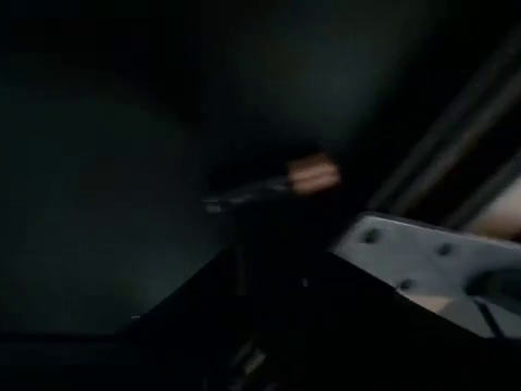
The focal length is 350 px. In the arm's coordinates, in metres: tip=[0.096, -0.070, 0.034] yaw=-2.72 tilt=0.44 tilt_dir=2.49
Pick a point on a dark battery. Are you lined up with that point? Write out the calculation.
Dark battery: pixel (267, 187)
Where the gripper would land: (241, 171)
Error right in the picture ≈ 0.009 m
Error up in the picture ≈ -0.006 m
Picture right, in the arm's axes = (cos(yaw), sin(yaw)) = (cos(-2.72), sin(-2.72)) = (-0.912, -0.409)
Picture up, in the arm's axes = (-sin(yaw), cos(yaw)) = (0.409, -0.912)
Move = error right × picture right + error up × picture up = 0.009 × (-0.912, -0.409) + (-0.006) × (0.409, -0.912) = (-0.011, 0.002) m
New position = tip + move = (0.096, -0.070) + (-0.011, 0.002) = (0.085, -0.068) m
Distance to move = √((-0.011)² + 0.002²) = 0.011 m
Lined up (within 0.02 m)? 0.011 < 0.02, so yes
